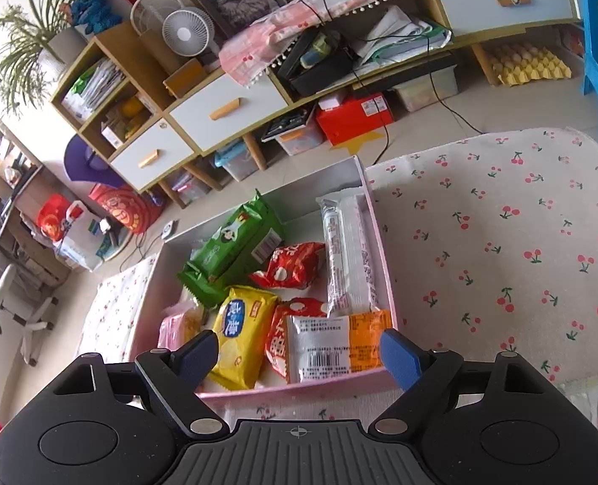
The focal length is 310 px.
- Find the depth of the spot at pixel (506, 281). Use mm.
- 181 mm, roughly.
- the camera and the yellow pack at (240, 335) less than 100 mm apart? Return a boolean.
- False
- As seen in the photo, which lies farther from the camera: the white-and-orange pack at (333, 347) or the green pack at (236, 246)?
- That would be the green pack.
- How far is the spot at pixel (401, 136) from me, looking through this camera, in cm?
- Looks like 85.9 cm.
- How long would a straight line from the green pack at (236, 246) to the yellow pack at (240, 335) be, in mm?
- Roughly 80 mm in a straight line.
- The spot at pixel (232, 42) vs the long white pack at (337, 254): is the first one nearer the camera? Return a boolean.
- False
